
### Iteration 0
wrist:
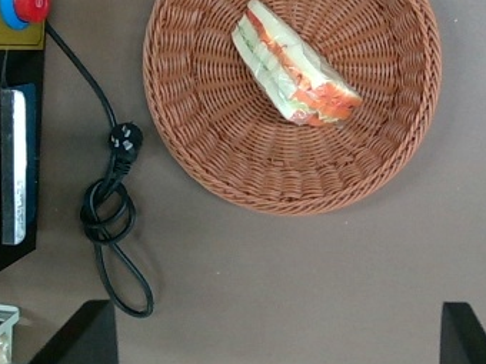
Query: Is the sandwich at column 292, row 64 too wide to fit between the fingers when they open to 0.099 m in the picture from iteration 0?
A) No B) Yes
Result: A

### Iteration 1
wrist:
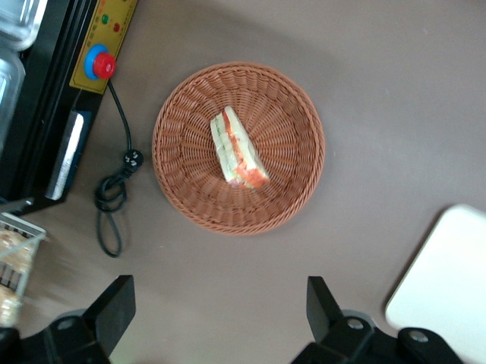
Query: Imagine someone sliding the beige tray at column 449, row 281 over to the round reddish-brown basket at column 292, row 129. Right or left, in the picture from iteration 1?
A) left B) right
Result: A
